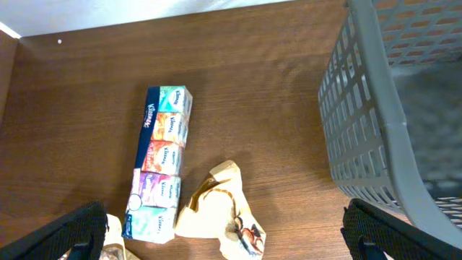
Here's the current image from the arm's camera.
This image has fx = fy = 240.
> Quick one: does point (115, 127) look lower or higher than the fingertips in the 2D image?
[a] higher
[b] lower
[a]
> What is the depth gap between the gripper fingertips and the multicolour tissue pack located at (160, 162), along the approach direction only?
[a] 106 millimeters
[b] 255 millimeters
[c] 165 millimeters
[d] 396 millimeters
[b]
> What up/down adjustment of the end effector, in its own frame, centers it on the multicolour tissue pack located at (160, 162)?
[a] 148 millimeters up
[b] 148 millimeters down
[b]
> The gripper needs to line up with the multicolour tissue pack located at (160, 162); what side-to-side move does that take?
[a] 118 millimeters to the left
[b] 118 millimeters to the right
[a]
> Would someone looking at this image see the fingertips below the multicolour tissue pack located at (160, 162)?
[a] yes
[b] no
[a]
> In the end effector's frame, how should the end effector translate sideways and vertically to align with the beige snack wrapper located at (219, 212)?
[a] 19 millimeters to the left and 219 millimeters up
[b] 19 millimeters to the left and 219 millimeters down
[b]
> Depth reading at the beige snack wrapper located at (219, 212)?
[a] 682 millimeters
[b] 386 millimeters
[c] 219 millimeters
[b]
